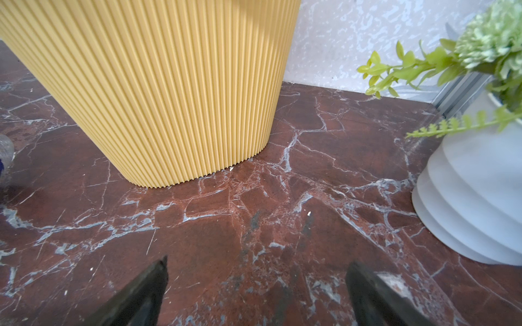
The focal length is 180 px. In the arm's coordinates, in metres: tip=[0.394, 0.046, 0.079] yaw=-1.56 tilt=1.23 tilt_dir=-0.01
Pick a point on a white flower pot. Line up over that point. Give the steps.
White flower pot: pixel (466, 196)
Going straight down, the gripper lands at: (247, 298)
Error right in the image ≈ 0.172 m
Error up in the image ≈ 0.053 m
Image right, in the arm's axes = (cos(yaw), sin(yaw)) = (cos(-1.56), sin(-1.56)) = (0.011, -1.000)
Image up, in the arm's axes = (-sin(yaw), cos(yaw)) = (1.000, 0.011)
Move = error right * image right + error up * image up = 0.172 * (0.011, -1.000) + 0.053 * (1.000, 0.011) = (0.055, -0.171) m
New position = tip + move = (0.394, 0.046) + (0.055, -0.171) = (0.449, -0.125) m
Length of the move = sqrt(0.055^2 + (-0.171)^2) = 0.180 m
Lined up to begin with (within 0.02 m)? 0.180 >= 0.02, so no
